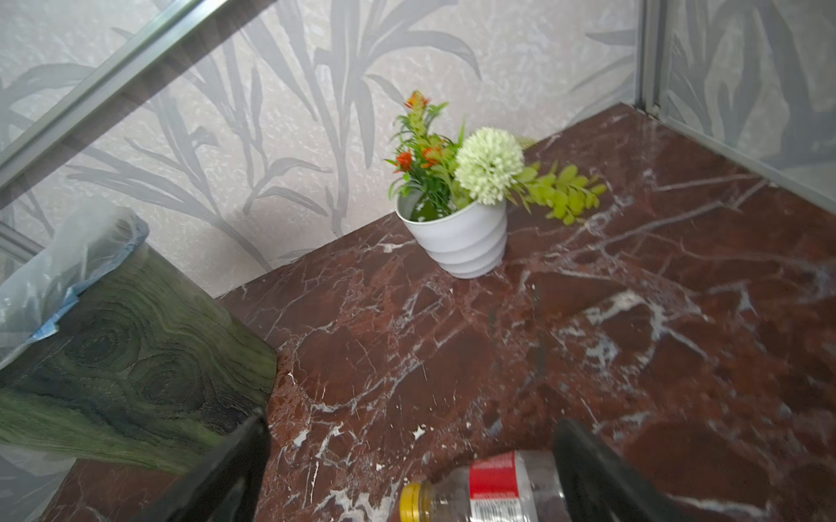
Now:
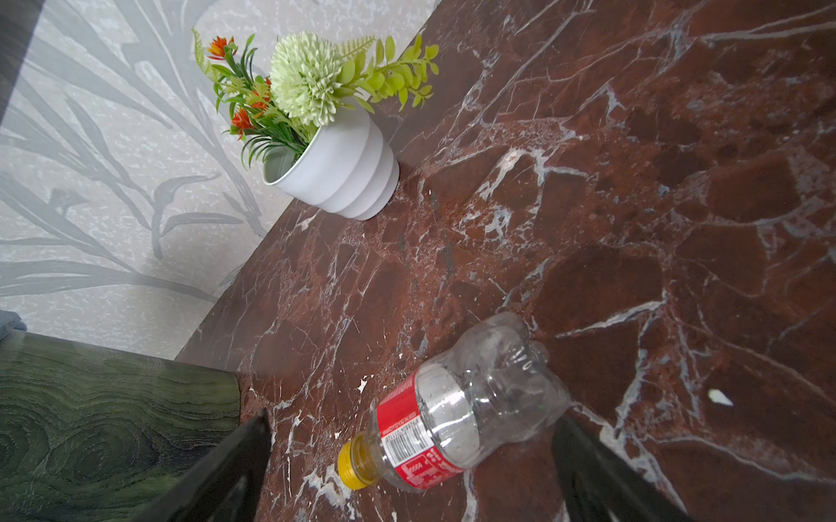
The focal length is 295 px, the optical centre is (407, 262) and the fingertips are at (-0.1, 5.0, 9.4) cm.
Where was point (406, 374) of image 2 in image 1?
[471, 445]
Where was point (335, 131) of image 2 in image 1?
[485, 208]
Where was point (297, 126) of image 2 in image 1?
[455, 189]
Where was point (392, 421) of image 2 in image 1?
[486, 490]
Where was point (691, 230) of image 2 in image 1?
[807, 462]
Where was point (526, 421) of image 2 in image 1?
out of view
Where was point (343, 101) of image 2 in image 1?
[511, 194]
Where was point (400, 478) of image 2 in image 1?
out of view
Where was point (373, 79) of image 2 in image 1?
[543, 189]
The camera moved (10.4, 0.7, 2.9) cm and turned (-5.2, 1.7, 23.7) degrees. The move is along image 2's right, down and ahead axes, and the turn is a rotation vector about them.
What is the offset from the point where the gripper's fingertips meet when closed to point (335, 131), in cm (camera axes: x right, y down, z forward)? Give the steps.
Same point in image 1: (485, 208)
Lens distortion: small
With the camera's turn undone = (485, 208) rotated by (5.2, -1.7, -23.7) degrees = (444, 155)
Shift in x = 444 − 335 = 109 px
Pixels from centre = 444 − 407 = 37 px
Depth = (focal length × move right − pixels from centre × move ahead) ÷ shift = (295 × 10.4 − 37 × 2.9) ÷ 109 = (3068 − 107.3) ÷ 109 = 2960.7 ÷ 109 = 27.2 cm
Right of the camera ≈ -6.6 cm
Down from the camera ≈ -11.4 cm
Offset = (right, down, depth) − fingertips = (-6.6, -11.4, 27.2) − (-0.1, 5.0, 9.4) = (-6.5, -16.4, 17.8) cm
If I closed now, would that point be between the fingertips? no
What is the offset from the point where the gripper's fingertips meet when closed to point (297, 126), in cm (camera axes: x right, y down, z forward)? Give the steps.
Same point in image 1: (455, 189)
Lens distortion: small
With the camera's turn undone = (455, 189) rotated by (5.2, -1.7, -23.7) degrees = (408, 149)
Shift in x = 408 − 297 = 111 px
Pixels from centre = 408 − 407 = 1 px
Depth = (focal length × move right − pixels from centre × move ahead) ÷ shift = (295 × 10.4 − 1 × 2.9) ÷ 111 = (3068 − 2.9) ÷ 111 = 3065.1 ÷ 111 = 27.6 cm
Right of the camera ≈ -10.3 cm
Down from the camera ≈ -12.1 cm
Offset = (right, down, depth) − fingertips = (-10.3, -12.1, 27.6) − (-0.1, 5.0, 9.4) = (-10.2, -17.1, 18.2) cm
If I closed now, would that point be between the fingertips? no
